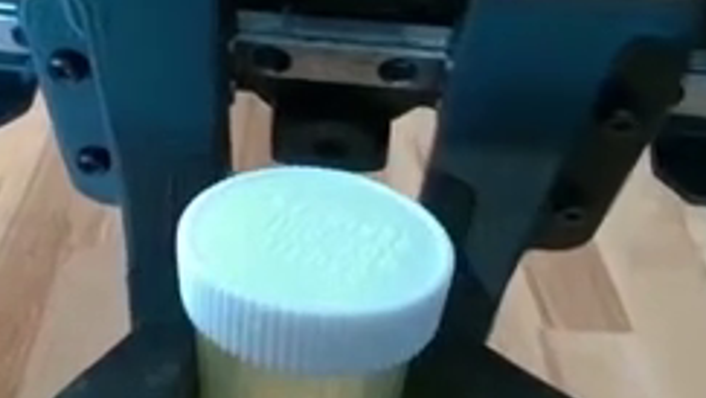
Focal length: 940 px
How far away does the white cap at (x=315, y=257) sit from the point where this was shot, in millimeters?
about 94 mm

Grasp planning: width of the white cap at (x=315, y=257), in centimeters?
about 2.7 cm

